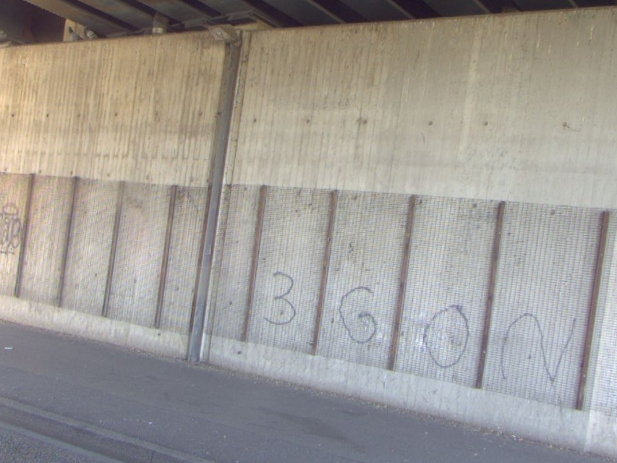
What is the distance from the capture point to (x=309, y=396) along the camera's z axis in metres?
8.42

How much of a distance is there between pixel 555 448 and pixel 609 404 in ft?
2.24

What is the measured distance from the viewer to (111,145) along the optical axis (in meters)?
11.1

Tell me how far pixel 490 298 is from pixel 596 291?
1.09 meters

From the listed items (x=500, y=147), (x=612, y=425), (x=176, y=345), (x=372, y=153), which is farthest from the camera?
(x=176, y=345)

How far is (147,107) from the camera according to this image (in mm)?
10812

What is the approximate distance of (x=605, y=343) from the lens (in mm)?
7307

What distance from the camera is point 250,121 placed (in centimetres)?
983

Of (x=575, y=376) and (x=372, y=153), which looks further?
(x=372, y=153)

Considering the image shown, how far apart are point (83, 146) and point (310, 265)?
4.61 meters

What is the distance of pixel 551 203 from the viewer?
7.71 metres

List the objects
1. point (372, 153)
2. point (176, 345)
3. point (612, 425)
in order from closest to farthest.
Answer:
1. point (612, 425)
2. point (372, 153)
3. point (176, 345)

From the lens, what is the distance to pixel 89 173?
1128 cm

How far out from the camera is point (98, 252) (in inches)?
433

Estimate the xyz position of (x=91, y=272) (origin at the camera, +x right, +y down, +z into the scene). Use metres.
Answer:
(-3.38, 0.61, 11.00)

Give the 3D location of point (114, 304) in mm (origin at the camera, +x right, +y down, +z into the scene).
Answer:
(-2937, 1066, 10675)

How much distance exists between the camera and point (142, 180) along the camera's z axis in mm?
10682

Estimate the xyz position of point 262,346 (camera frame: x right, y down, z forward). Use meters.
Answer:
(-0.61, 1.45, 9.30)

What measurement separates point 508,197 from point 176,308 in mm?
4814

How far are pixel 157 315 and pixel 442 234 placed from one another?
4318 millimetres

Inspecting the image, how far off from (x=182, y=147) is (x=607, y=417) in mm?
6496

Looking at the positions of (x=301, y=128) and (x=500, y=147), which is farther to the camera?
(x=301, y=128)

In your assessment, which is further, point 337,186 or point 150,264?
point 150,264
